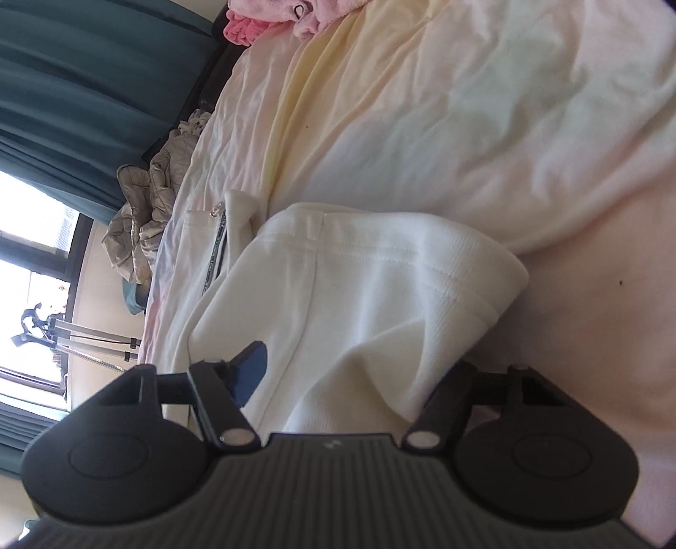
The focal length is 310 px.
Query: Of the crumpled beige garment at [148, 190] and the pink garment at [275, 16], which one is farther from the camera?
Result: crumpled beige garment
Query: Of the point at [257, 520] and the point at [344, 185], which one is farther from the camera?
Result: point at [344, 185]
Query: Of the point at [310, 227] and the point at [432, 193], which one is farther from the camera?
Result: point at [310, 227]
